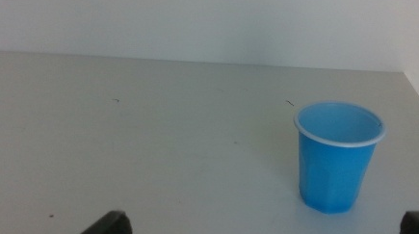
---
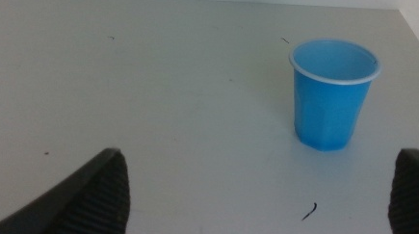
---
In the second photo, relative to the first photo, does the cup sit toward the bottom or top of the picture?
Top

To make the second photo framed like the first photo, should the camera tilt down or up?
Up

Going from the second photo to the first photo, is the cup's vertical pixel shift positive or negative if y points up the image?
Negative

